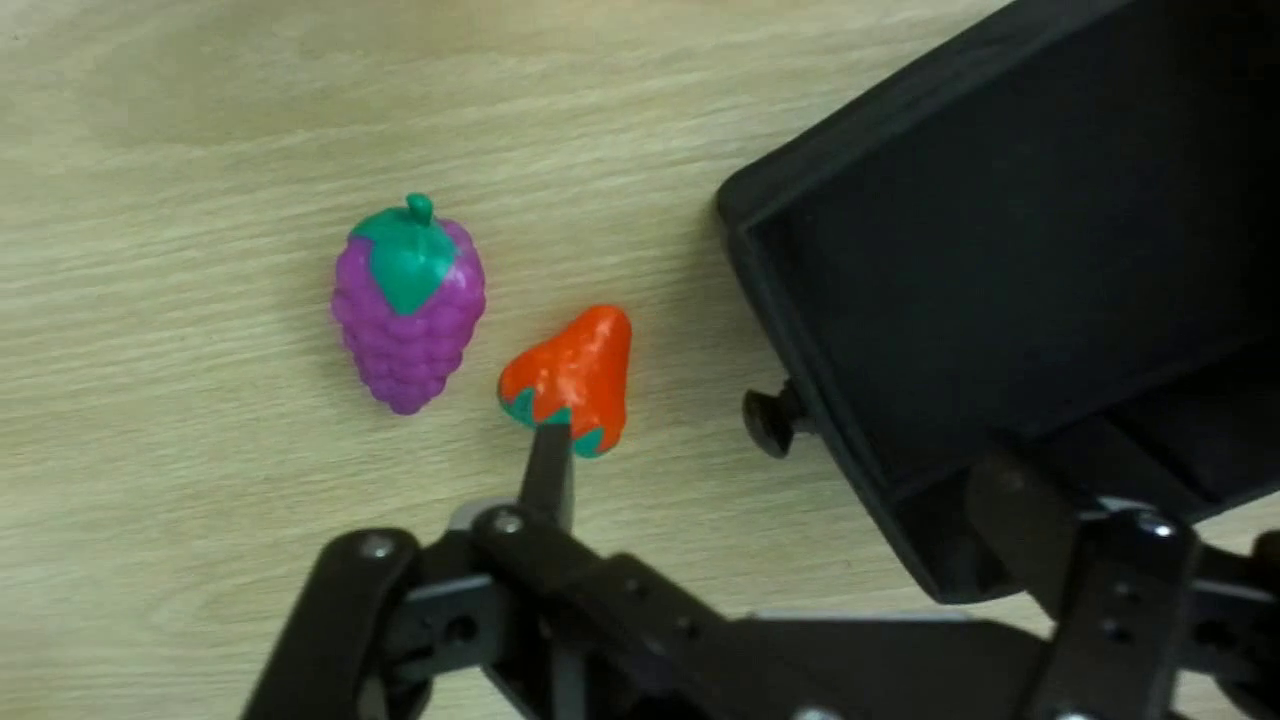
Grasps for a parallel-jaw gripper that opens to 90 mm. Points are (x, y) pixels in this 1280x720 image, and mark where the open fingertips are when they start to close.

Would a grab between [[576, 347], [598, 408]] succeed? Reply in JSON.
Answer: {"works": false, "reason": "too_narrow"}

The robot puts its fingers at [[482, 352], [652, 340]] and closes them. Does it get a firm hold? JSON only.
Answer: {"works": false, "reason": "blocked"}

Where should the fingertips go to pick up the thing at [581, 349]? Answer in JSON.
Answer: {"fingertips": [[489, 378], [651, 371]]}

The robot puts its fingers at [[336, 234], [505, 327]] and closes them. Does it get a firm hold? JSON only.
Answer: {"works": true}

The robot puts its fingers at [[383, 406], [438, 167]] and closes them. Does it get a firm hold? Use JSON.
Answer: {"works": true}

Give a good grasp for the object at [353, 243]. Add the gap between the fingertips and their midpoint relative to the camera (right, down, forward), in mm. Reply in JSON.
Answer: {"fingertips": [[330, 258], [501, 335]], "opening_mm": 62, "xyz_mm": [-76, -23, 251]}

